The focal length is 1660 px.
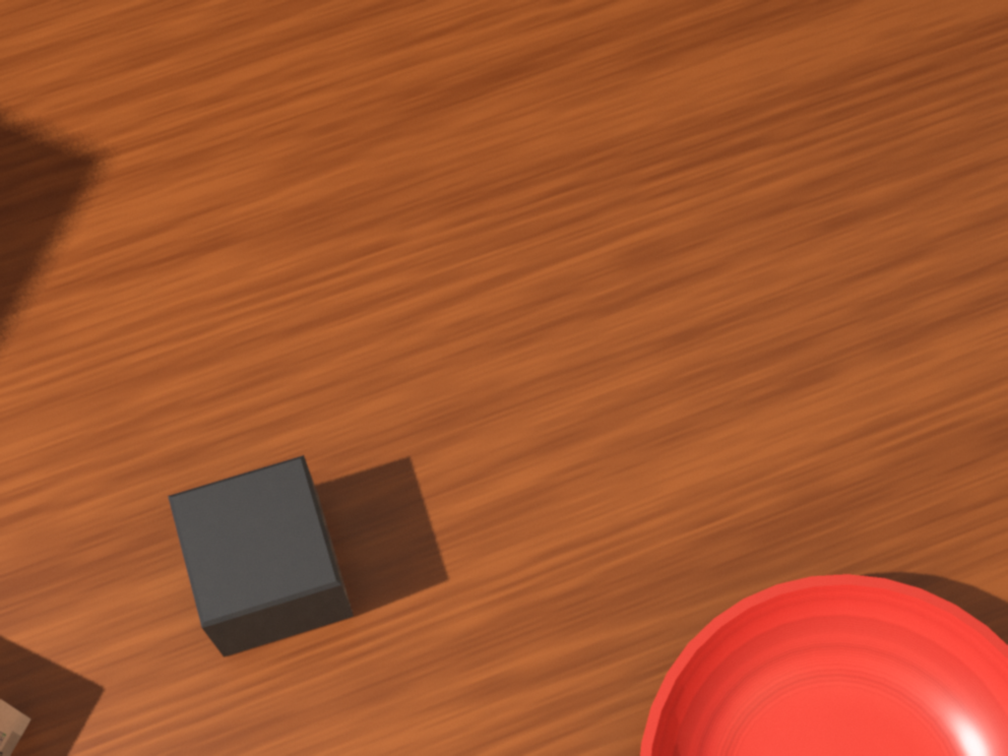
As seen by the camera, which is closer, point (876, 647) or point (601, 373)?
point (876, 647)

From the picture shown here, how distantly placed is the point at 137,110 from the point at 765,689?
0.28 meters

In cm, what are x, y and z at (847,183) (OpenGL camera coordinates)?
(11.4, 6.4, -55.1)

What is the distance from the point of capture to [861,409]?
52.1cm

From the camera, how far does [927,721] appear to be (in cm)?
48.0

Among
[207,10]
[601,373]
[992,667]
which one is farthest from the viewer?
[207,10]

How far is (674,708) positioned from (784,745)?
0.04m

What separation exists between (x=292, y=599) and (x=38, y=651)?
0.09 m

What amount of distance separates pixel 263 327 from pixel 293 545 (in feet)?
0.31

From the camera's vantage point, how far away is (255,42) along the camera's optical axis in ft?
1.88

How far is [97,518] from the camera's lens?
50.9cm

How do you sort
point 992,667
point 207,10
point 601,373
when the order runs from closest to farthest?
1. point 992,667
2. point 601,373
3. point 207,10

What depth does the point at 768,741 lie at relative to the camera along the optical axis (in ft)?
1.57

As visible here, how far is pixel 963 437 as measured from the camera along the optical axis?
51.7 centimetres

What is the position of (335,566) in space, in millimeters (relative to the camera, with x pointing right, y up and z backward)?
(-47, -53, -463)

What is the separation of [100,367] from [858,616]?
0.808 feet

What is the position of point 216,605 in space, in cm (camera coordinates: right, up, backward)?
(-7.9, -6.3, -45.8)

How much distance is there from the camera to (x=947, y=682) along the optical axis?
47.9cm

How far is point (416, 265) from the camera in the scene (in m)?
0.54

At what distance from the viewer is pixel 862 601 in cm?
47.8

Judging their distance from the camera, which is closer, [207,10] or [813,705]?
[813,705]

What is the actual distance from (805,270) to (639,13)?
111mm
